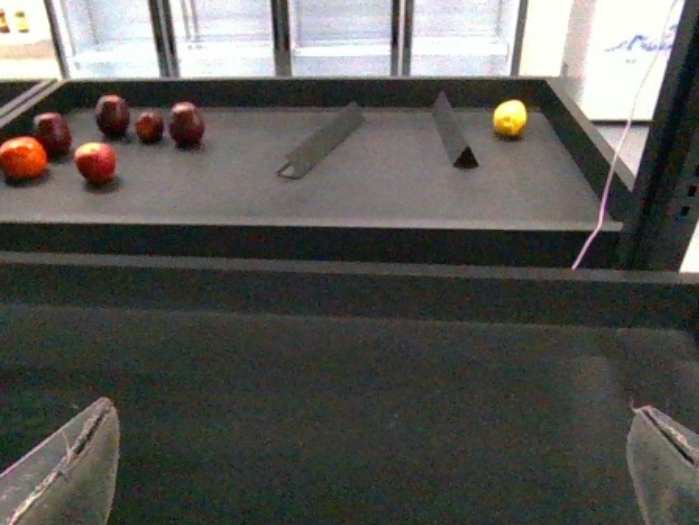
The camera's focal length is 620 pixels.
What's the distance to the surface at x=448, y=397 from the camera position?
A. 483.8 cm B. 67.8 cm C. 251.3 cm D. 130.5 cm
B.

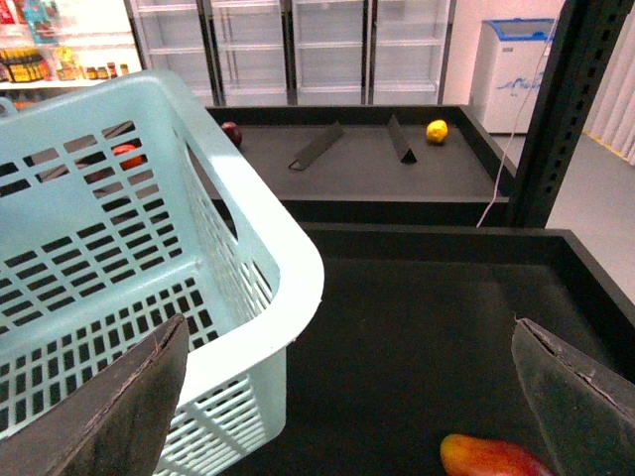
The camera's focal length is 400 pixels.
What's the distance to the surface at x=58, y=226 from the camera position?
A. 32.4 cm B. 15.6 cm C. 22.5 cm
A.

